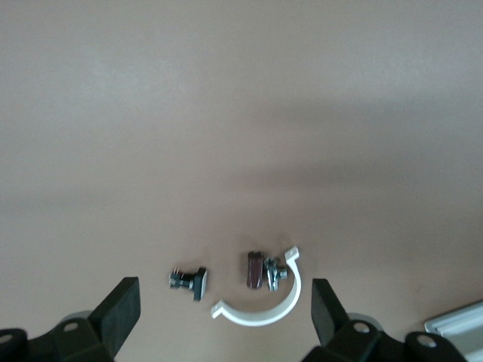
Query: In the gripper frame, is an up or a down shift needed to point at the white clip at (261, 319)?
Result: Down.
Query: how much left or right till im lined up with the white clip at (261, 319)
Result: Right: 4.3 cm.
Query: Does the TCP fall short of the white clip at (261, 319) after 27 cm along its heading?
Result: Yes.
